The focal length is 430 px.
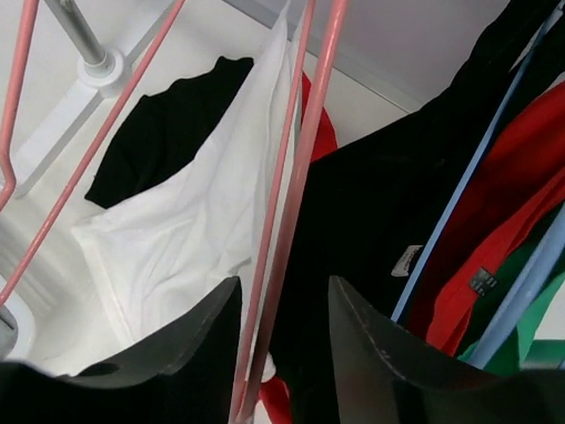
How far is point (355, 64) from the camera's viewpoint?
56.7 cm

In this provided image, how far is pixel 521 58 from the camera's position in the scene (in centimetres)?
23.3

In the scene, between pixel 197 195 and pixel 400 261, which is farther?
pixel 197 195

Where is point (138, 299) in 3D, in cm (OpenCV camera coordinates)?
(-16.0, 9.7, 47.6)

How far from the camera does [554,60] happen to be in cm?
21.5

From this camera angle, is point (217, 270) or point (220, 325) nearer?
point (220, 325)

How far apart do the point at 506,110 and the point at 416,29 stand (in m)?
0.282

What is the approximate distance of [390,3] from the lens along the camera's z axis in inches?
18.22

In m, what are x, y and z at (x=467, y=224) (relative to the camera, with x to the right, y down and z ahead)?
(0.133, 0.009, 0.308)

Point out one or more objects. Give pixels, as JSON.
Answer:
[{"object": "pink wire hanger", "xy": [299, 174]}]

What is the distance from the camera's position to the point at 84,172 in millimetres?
516

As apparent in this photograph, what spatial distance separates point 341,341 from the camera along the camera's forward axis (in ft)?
0.367

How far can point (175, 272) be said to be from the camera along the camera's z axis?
44.9cm

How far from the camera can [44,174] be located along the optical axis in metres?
0.513

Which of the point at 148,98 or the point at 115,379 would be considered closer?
the point at 115,379

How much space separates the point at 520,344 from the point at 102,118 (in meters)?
0.497

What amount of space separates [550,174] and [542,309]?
85 millimetres

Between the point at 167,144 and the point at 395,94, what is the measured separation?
0.293 m
